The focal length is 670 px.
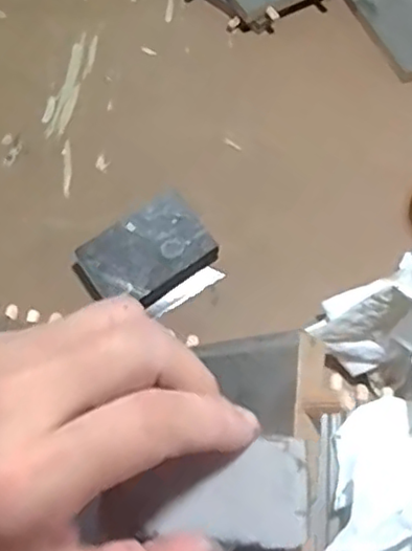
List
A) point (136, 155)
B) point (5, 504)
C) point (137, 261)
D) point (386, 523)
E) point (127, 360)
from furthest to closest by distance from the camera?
point (136, 155)
point (137, 261)
point (386, 523)
point (127, 360)
point (5, 504)

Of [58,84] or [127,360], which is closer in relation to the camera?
[127,360]

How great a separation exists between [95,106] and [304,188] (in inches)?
8.54

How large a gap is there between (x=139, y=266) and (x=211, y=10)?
317 mm

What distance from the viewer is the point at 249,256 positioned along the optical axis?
58.0 cm

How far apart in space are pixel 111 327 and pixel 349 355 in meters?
0.325

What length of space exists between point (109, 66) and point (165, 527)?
1.710ft

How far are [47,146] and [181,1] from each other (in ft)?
0.747

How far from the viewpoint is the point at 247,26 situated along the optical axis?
0.668 metres

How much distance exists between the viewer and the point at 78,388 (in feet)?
0.685

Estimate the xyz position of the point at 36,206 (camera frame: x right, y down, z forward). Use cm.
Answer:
(-15.6, -6.3, 60.2)

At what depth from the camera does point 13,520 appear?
190mm

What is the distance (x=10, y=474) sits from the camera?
188mm

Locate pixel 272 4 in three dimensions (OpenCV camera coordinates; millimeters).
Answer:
(70, -281, 665)

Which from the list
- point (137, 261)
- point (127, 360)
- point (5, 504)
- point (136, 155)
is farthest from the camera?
point (136, 155)

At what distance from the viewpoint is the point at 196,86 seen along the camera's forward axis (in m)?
0.645

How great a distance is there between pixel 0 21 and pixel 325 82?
355 millimetres

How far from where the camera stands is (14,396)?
204 millimetres

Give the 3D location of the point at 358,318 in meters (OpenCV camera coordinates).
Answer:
(0.107, 0.029, 0.490)

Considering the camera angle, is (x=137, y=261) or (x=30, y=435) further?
(x=137, y=261)

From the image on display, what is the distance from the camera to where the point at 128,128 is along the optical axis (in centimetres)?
62.2

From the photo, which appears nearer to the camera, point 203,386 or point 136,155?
point 203,386

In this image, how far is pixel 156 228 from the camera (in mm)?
559
